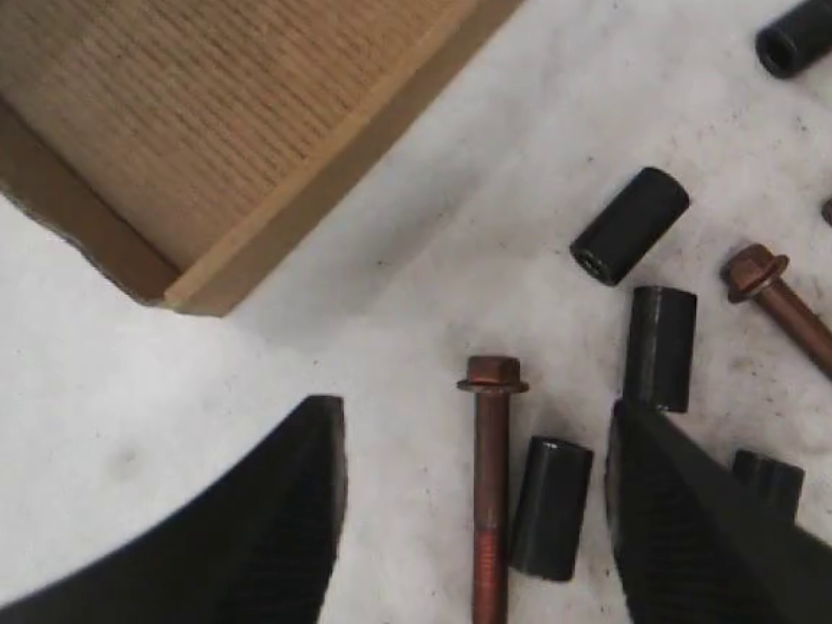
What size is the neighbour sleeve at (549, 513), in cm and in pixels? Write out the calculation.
Real size ≈ 3.5 cm
Edge pixels: (538, 577), (562, 441)
Apparent size = √((562 − 538)² + (577 − 441)²) = 138 px
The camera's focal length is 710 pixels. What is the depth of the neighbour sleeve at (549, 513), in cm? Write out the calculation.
Depth = focal length × real size ÷ apparent size = 710 × 3.5 ÷ 138 = 18.0 cm
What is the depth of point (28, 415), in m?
0.209
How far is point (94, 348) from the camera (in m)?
0.212
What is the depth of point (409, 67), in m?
0.187
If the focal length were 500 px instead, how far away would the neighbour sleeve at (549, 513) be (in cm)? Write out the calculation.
Depth = focal length × real size ÷ apparent size = 500 × 3.5 ÷ 138 = 12.7 cm
